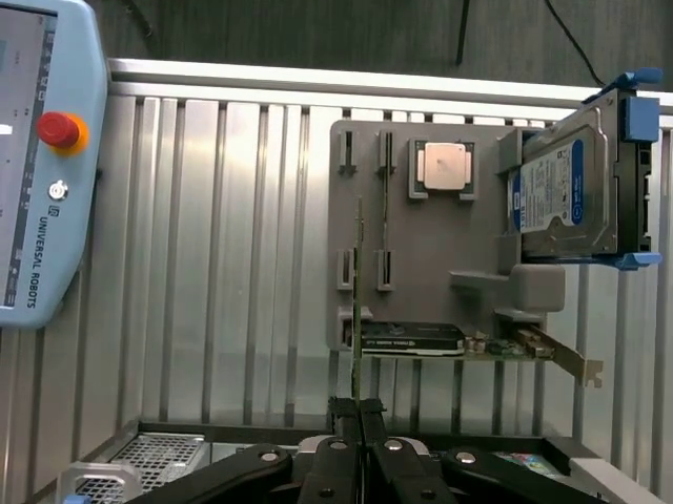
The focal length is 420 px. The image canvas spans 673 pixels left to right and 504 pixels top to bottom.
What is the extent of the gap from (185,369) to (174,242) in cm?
12.0

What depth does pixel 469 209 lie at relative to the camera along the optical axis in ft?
1.289

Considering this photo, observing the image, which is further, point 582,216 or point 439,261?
point 439,261

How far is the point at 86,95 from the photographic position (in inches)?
14.11

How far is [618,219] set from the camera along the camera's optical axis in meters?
0.247

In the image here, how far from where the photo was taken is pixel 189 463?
13.00 inches

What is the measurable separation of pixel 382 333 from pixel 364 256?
0.086 metres

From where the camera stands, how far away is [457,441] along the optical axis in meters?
0.379

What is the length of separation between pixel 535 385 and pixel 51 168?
48.8cm

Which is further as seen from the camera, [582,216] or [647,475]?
[647,475]

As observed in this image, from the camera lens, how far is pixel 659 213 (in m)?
0.406

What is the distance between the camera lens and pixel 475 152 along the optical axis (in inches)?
15.08

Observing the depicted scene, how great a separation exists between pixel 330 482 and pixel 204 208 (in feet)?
1.122

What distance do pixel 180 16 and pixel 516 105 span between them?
3.916ft

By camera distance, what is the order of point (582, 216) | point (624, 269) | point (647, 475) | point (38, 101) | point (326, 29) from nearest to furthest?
1. point (624, 269)
2. point (582, 216)
3. point (38, 101)
4. point (647, 475)
5. point (326, 29)

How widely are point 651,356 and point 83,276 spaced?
554mm

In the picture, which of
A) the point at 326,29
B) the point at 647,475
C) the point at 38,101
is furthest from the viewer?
the point at 326,29

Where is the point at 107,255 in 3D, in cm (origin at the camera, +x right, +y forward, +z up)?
(-21.5, 38.8, 0.1)

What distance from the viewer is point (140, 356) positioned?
387 millimetres

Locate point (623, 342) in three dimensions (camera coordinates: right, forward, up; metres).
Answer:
(0.282, 0.402, -0.084)

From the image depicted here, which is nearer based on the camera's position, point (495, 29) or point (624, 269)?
point (624, 269)

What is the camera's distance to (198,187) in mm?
393

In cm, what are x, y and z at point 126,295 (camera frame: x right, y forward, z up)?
(-19.7, 38.8, -3.7)
